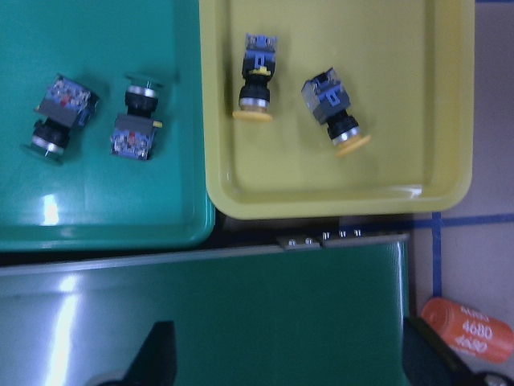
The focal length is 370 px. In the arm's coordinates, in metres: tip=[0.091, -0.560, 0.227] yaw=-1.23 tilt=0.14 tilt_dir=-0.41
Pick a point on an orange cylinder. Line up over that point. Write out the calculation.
Orange cylinder: pixel (471, 333)
Spot straight below the gripper: (256, 259)
Gap right in the image ≈ 0.218 m
Gap up in the image ≈ -0.090 m
Image right, in the arm's axes = (cos(yaw), sin(yaw)) = (cos(-1.23), sin(-1.23)) = (0.334, -0.942)
Image up, in the arm's axes = (-sin(yaw), cos(yaw)) = (0.942, 0.334)
Move = gap right · image right + gap up · image up = 0.218 · (0.334, -0.942) + (-0.090) · (0.942, 0.334) = (-0.012, -0.235) m
Goal = tip + move = (0.091, -0.560) + (-0.012, -0.235) = (0.079, -0.795) m
Distance to move = √((-0.012)² + (-0.235)²) = 0.235 m
Lined up already (within 0.02 m)? 0.235 ≥ 0.02, so no
